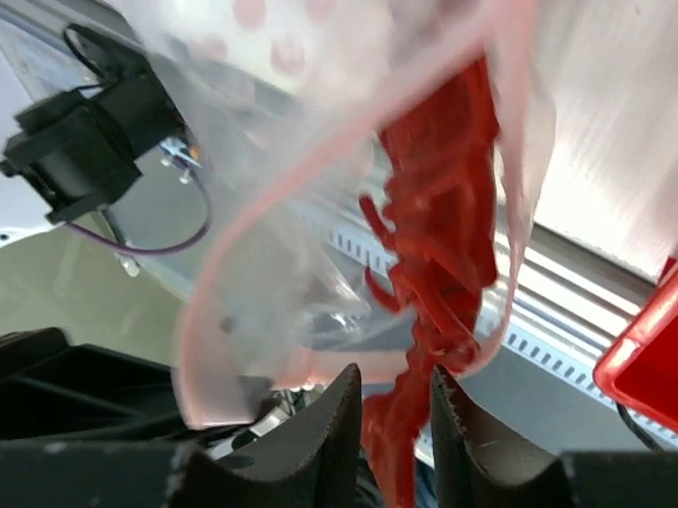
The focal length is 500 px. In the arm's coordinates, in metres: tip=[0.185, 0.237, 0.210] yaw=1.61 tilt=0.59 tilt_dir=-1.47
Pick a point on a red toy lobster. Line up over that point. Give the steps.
Red toy lobster: at (438, 146)
Going straight down, the gripper lands at: (436, 310)
Error right in the picture ≈ -0.020 m
Error up in the picture ≈ 0.038 m
Picture right, in the arm's axes = (cos(yaw), sin(yaw)) = (cos(1.61), sin(1.61)) = (-0.039, 0.999)
Picture up, in the arm's axes = (-sin(yaw), cos(yaw)) = (-0.999, -0.039)
Move = error right × picture right + error up × picture up = -0.020 × (-0.039, 0.999) + 0.038 × (-0.999, -0.039) = (-0.037, -0.021) m
New position = tip + move = (0.185, 0.237) + (-0.037, -0.021) = (0.148, 0.216) m
Distance to move = √((-0.037)² + (-0.021)²) = 0.043 m
Lined up before the move (within 0.02 m)? 0.043 ≥ 0.02, so no
